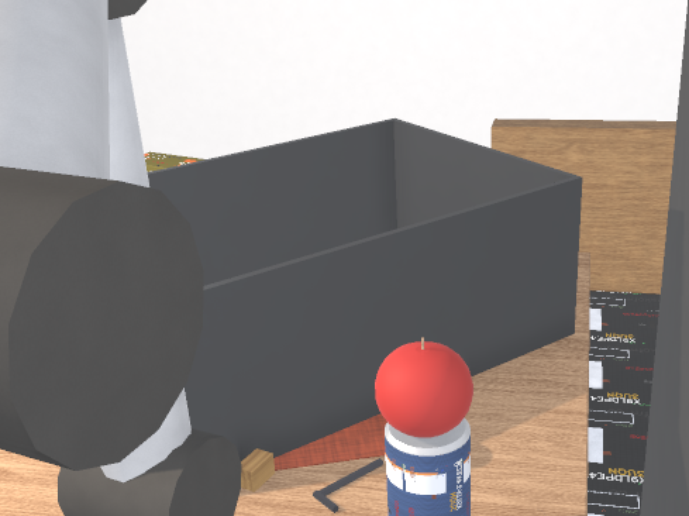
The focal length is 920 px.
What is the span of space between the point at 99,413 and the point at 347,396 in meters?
0.757

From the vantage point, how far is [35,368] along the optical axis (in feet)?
0.839

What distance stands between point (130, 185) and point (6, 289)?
5.1 centimetres

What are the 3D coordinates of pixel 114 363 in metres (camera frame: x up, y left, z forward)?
(-0.032, 0.071, 0.285)

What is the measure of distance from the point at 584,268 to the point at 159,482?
37.04 inches

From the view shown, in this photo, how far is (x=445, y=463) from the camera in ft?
2.472

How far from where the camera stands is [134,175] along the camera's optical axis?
1.835 feet

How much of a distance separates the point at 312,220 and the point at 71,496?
80.2 centimetres

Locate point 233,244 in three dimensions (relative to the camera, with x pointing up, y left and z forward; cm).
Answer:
(1.9, 16.2, 134.4)

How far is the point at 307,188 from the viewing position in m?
1.385

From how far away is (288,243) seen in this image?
1396mm

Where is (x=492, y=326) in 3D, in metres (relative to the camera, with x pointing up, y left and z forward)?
(-0.084, -0.183, 1.123)

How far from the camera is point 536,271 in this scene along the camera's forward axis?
44.76 inches

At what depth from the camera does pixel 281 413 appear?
3.221 feet

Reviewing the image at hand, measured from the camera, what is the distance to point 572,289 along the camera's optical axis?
3.895ft

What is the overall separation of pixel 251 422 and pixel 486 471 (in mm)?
252

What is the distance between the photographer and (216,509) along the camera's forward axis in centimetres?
66.6
